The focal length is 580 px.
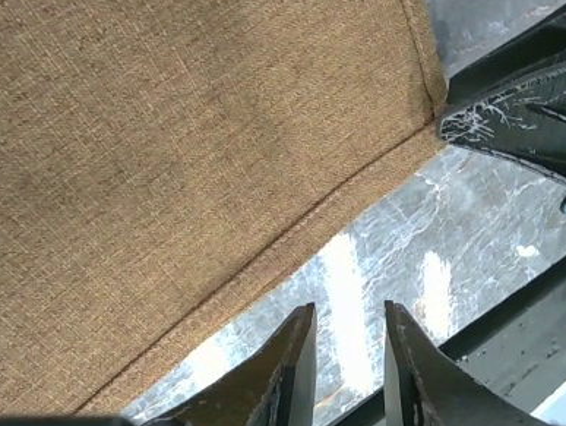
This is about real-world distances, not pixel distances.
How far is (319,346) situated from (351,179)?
80mm

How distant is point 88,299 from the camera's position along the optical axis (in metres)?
0.18

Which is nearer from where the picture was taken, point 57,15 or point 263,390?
point 263,390

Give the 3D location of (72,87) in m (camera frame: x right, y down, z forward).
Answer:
(-0.053, -0.032, 0.155)

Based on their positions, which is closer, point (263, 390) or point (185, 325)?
point (263, 390)

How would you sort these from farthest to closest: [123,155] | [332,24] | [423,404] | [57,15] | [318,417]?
[318,417], [332,24], [123,155], [57,15], [423,404]

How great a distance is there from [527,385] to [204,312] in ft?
0.98

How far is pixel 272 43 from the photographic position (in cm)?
18.2

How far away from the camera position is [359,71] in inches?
8.01

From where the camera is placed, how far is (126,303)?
0.19 meters

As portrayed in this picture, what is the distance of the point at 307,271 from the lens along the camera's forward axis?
230 millimetres

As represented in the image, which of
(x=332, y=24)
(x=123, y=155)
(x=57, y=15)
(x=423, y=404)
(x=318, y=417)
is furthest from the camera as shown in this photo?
(x=318, y=417)

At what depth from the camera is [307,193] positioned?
0.693ft

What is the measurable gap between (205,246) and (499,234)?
18.1cm

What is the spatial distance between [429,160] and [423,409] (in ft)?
0.60

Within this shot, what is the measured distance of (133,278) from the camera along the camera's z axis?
185 mm

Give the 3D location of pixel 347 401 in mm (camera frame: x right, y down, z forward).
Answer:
(32, 94, 279)

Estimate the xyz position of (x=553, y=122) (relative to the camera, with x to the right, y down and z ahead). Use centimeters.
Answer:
(9.3, -3.1, 18.9)

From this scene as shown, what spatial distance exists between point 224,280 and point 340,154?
0.203ft

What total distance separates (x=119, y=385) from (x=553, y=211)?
262mm

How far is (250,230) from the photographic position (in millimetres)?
203

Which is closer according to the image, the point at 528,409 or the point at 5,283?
the point at 5,283

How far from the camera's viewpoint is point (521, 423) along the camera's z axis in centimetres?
7.1
